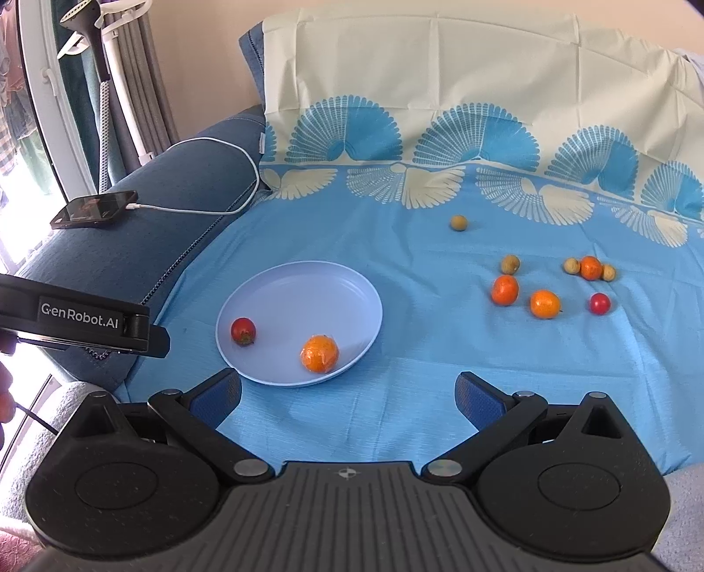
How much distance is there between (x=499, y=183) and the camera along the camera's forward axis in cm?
58.2

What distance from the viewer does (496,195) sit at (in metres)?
0.574

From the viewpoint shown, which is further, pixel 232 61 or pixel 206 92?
pixel 206 92

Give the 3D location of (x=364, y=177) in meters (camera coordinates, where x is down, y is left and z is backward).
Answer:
(-0.246, -0.032, -0.664)

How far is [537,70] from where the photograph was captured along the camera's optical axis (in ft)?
1.564

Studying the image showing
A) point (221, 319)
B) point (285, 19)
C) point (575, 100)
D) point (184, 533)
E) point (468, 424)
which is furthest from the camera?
point (285, 19)

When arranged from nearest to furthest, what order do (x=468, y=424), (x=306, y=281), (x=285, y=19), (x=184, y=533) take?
1. (x=184, y=533)
2. (x=468, y=424)
3. (x=306, y=281)
4. (x=285, y=19)

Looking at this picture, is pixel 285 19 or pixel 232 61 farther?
pixel 232 61

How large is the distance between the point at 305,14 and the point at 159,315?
0.683 metres

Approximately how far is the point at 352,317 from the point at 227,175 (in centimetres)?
38.9

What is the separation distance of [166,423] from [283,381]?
0.869ft

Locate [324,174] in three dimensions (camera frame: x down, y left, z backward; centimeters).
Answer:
(-26.8, 5.3, -69.9)

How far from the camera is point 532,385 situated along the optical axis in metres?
0.294

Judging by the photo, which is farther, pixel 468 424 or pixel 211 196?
pixel 211 196

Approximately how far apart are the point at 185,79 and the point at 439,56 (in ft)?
2.623

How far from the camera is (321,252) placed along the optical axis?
19.23 inches

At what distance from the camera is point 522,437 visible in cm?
6.9

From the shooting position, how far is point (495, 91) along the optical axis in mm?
530

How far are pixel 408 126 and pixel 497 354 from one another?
0.508 metres

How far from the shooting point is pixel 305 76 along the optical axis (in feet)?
1.959

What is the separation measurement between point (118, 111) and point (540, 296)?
102.9cm

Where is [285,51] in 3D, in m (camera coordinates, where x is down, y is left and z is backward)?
(-0.538, 0.141, -0.574)

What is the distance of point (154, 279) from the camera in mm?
417
